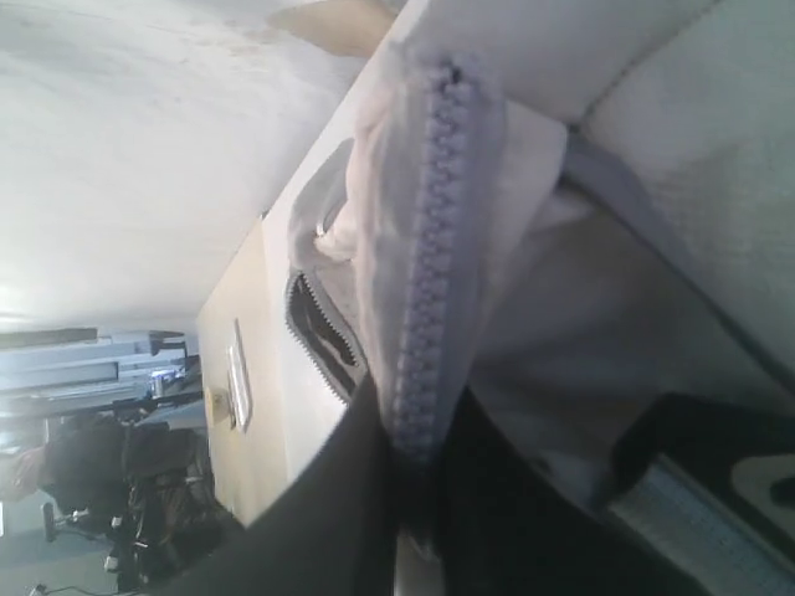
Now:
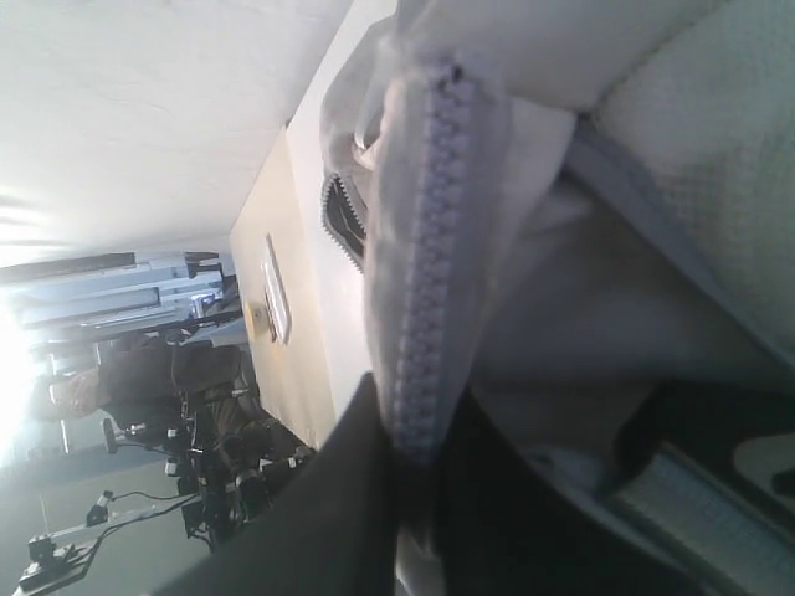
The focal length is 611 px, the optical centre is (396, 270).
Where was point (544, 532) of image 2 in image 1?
on the gripper
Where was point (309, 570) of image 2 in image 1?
on the gripper
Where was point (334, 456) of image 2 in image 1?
on the gripper
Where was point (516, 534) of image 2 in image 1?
on the gripper
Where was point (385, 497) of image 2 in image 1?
on the gripper
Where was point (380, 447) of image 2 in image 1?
on the gripper
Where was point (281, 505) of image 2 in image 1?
on the gripper
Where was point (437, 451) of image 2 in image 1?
on the gripper
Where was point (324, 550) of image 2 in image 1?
on the gripper
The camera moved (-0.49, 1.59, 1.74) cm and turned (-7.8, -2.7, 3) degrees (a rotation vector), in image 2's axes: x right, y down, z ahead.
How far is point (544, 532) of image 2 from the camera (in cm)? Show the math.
Same point in image 1: it moves with the camera, so can't triangulate
Estimated depth: about 6.7 cm
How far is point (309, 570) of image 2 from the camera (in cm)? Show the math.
Same point in image 1: it moves with the camera, so can't triangulate
Estimated depth: about 6.0 cm
